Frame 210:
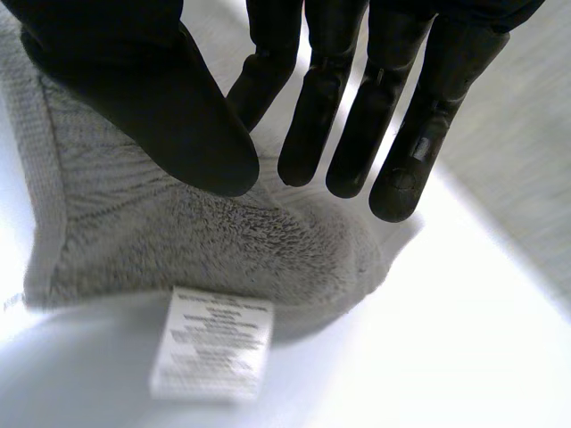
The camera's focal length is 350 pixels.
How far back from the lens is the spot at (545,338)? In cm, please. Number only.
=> 46.2
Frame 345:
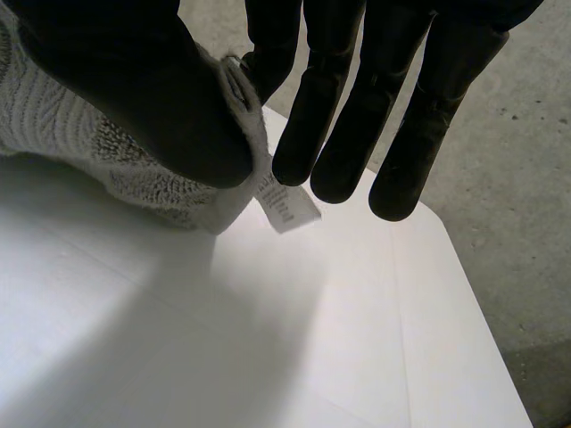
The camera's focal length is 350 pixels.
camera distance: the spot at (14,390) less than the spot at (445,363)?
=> Yep.
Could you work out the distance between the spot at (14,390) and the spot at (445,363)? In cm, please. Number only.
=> 28.8
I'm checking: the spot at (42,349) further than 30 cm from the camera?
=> Nope.
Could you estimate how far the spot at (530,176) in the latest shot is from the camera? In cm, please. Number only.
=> 62.4
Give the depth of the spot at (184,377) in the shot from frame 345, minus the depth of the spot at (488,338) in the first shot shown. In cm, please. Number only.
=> -21.1
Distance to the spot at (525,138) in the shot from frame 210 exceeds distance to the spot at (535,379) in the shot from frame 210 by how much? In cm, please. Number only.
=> 14.5
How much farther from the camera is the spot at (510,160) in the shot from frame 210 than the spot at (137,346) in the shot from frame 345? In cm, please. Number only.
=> 38.2
